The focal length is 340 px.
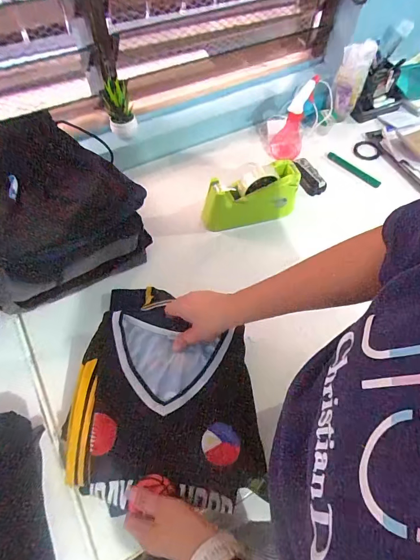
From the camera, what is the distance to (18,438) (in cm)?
48.3

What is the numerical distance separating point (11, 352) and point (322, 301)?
51.9 cm

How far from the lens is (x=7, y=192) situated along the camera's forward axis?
0.538 meters

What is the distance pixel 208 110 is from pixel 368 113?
0.434 m

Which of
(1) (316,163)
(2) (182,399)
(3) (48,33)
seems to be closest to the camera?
(2) (182,399)

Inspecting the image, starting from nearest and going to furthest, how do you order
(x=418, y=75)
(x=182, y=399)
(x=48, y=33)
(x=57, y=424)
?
(x=182, y=399), (x=57, y=424), (x=48, y=33), (x=418, y=75)

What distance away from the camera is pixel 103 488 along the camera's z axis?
448 millimetres

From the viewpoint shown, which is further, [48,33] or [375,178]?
[375,178]

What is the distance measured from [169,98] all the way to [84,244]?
453mm

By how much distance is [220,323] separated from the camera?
473 mm

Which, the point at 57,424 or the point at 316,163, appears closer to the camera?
the point at 57,424

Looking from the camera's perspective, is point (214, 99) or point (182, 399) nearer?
point (182, 399)

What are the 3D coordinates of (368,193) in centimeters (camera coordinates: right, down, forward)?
(37.3, -20.3, 81.0)

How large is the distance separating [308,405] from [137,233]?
16.89 inches

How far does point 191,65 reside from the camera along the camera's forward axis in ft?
2.689

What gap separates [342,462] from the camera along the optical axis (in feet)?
0.741

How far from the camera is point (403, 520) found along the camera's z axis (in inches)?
6.96

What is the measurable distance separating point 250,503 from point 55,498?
0.895ft

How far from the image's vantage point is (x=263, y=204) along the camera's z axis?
0.710m

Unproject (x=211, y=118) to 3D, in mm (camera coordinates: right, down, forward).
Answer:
(5, -398, 849)

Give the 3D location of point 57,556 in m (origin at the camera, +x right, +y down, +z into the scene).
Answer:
(-0.201, 0.365, 0.453)

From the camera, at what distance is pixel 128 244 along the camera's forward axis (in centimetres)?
64.1

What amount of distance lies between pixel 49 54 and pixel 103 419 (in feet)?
2.447
